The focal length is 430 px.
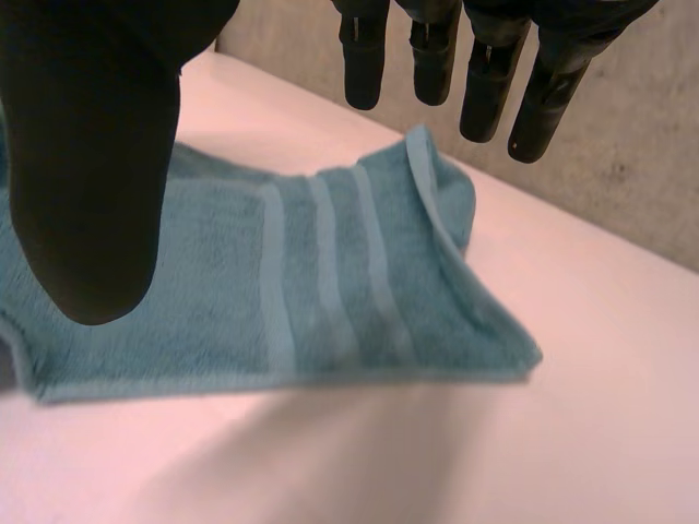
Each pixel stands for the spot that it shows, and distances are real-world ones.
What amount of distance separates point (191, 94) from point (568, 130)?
0.538m

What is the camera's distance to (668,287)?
465 mm

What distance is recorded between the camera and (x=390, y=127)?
27.89 inches

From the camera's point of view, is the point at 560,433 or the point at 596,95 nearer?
the point at 560,433

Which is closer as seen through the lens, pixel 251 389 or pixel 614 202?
pixel 251 389

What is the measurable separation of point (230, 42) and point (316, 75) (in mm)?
235

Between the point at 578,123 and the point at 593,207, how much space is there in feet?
0.365

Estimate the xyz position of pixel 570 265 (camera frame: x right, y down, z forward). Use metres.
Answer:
(0.239, 0.008, 0.454)

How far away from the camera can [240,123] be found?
0.591 metres

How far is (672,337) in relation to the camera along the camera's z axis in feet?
1.254

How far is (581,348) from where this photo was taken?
33.9cm

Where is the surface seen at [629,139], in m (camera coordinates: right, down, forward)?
(0.346, -0.145, 0.518)

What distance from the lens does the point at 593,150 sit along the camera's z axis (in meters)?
0.545

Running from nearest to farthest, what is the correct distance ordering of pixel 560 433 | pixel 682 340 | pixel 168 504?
pixel 168 504, pixel 560 433, pixel 682 340

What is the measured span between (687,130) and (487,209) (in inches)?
9.23

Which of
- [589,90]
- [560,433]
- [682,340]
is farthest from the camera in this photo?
[589,90]

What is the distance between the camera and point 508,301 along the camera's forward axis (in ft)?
1.205

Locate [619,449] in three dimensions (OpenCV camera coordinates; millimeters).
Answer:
(169, 118, 263)

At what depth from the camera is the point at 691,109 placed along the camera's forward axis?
1.562ft

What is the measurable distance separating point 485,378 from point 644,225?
40.2 centimetres

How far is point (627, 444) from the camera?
0.267 meters

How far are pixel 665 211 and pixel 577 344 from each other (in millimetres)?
298

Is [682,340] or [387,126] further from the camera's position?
[387,126]
